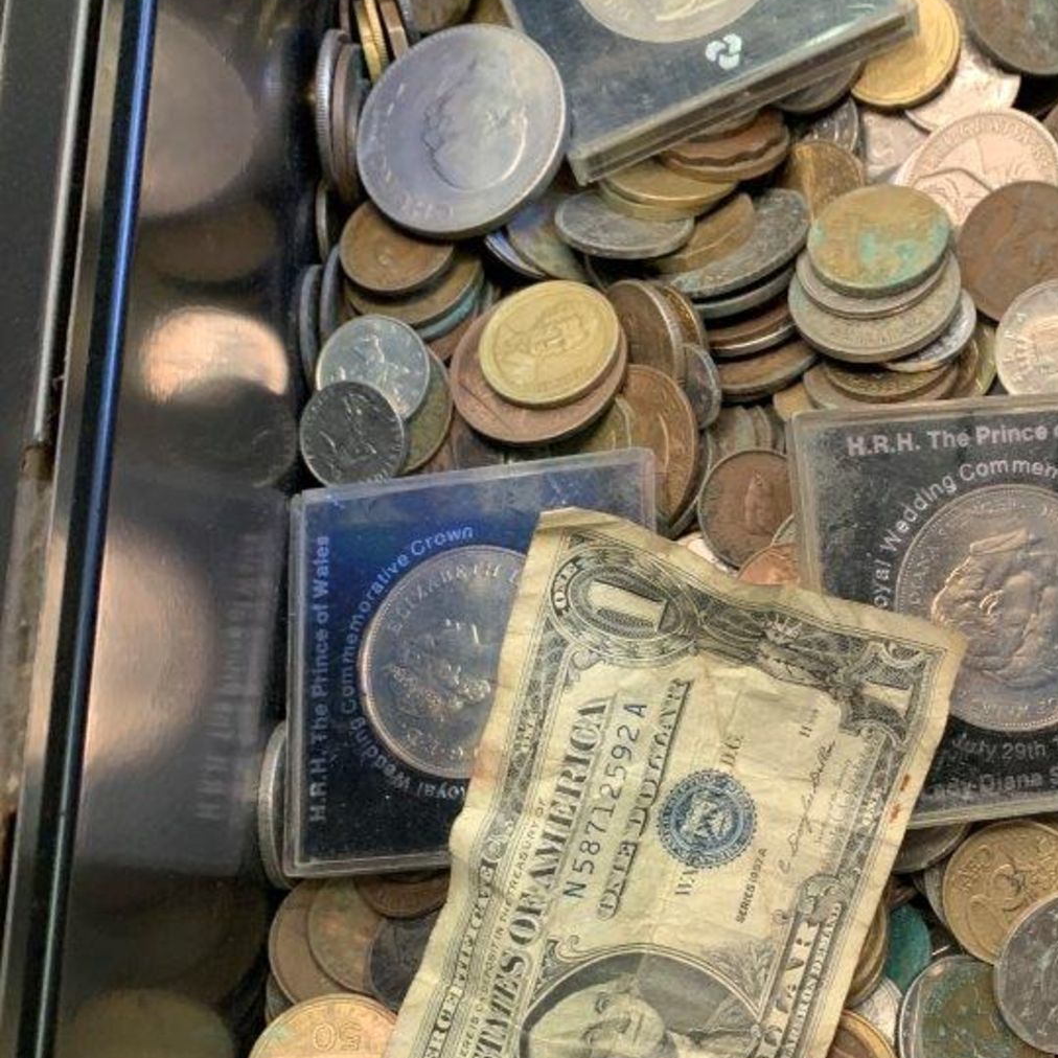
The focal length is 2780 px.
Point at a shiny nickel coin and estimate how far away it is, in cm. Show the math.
Location: (438, 658)
Opposite edges: (408, 764), (470, 546)
Apparent size = √((470 − 408)² + (764 − 546)²) = 227 px
Physical size ≈ 3.7 cm
Depth = focal length × physical size ÷ apparent size = 2780 × 3.7 ÷ 227 = 45.3 cm
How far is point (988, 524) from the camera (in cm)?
44.4
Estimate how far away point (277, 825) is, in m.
0.441
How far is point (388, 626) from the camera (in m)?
0.446
